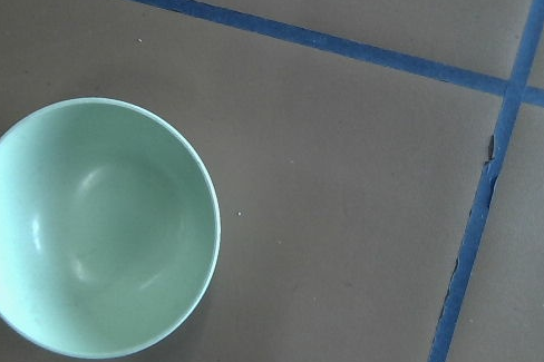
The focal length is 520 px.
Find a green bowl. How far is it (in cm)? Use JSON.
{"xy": [93, 223], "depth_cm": 30.8}
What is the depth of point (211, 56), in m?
0.316
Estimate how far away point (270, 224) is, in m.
0.314
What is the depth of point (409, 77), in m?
0.307
